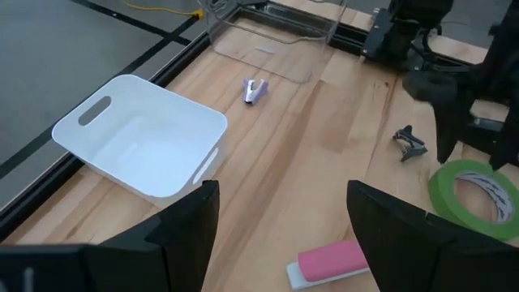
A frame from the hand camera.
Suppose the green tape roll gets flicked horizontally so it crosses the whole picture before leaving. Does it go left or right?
Left
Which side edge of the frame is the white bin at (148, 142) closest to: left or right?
Left
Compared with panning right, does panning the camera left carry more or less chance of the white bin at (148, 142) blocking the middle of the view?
More
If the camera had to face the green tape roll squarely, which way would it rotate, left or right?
Right
